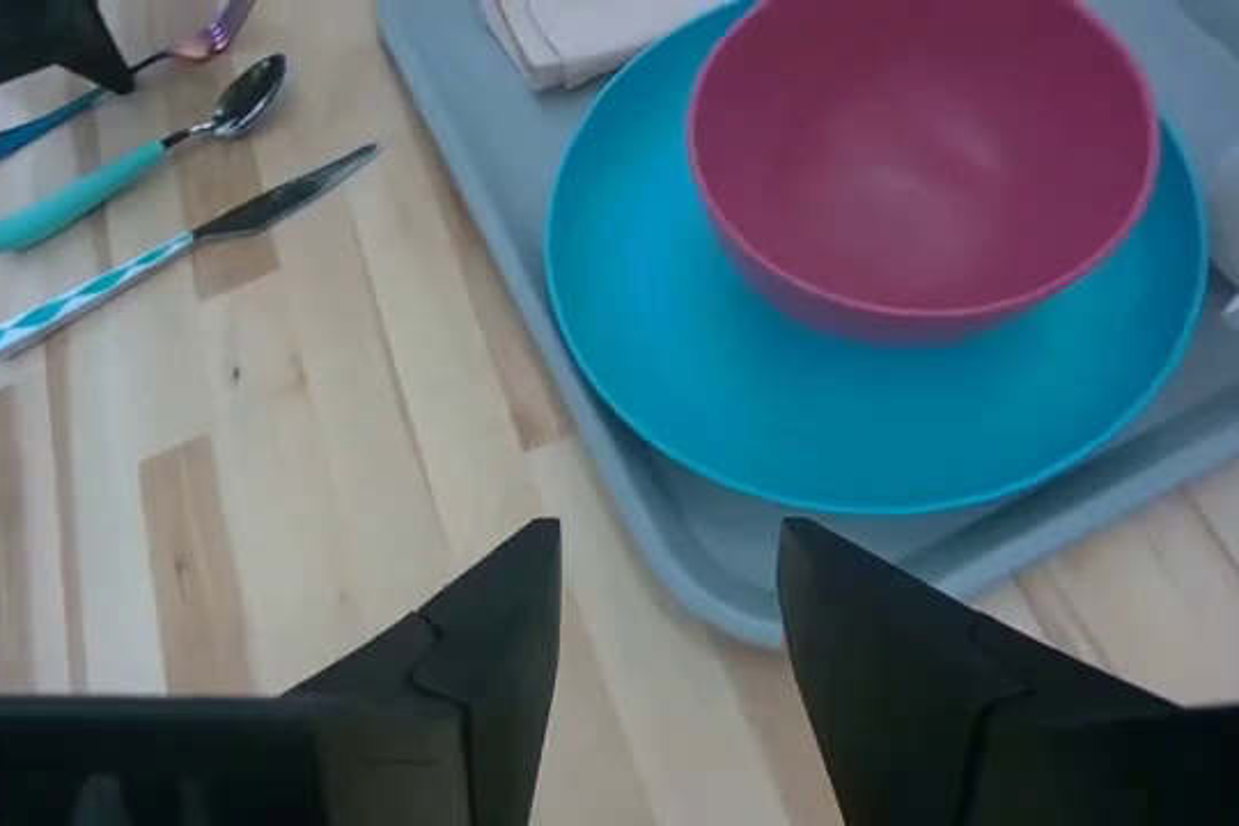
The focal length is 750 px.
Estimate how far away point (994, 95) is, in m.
0.29
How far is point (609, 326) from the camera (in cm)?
31.9
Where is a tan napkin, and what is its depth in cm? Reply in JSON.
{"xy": [567, 37], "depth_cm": 39.1}
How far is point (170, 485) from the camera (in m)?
0.35
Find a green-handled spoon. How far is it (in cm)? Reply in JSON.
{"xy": [12, 232], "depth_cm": 40.8}
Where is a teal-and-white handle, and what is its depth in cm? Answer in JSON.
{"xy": [28, 329], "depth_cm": 38.4}
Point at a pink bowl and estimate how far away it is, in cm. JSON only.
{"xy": [925, 129], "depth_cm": 31.1}
